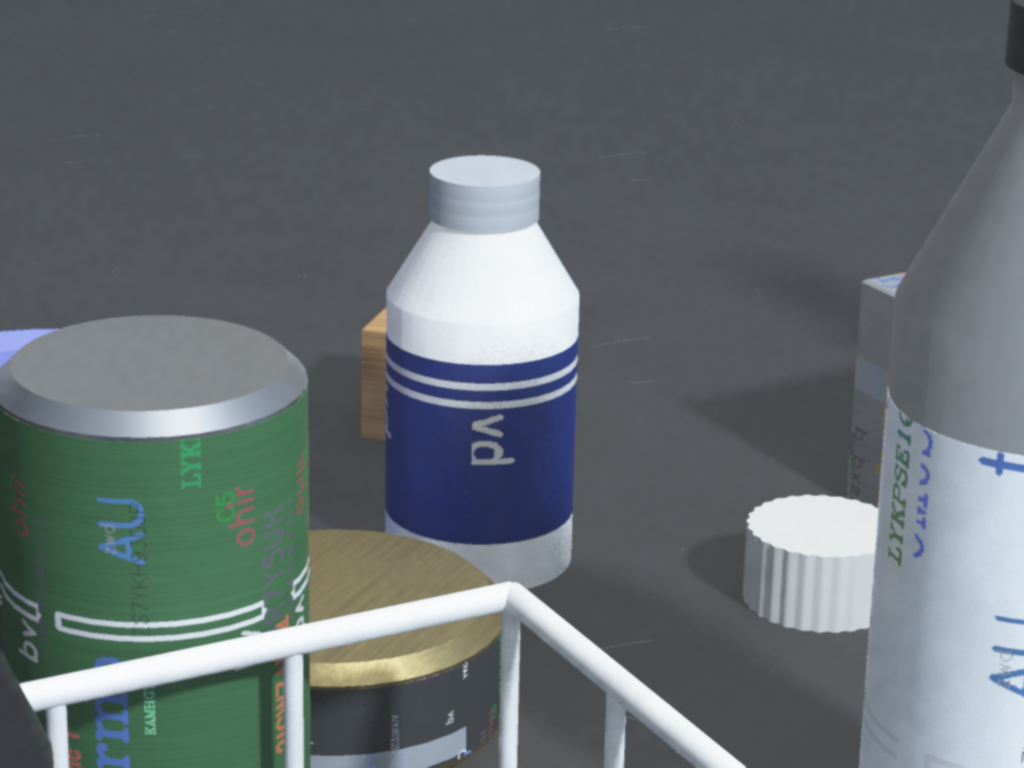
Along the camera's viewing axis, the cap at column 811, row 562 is 717 millimetres out.
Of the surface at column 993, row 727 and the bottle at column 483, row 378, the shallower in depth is the surface at column 993, row 727.
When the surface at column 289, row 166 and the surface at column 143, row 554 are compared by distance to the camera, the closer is the surface at column 143, row 554.
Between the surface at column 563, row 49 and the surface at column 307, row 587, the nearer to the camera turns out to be the surface at column 307, row 587.
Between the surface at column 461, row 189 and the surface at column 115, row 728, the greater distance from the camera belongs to the surface at column 461, row 189.
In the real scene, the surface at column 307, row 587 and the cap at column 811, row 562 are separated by 188 millimetres, point to point.
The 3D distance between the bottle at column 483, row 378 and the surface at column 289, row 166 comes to 433 millimetres.
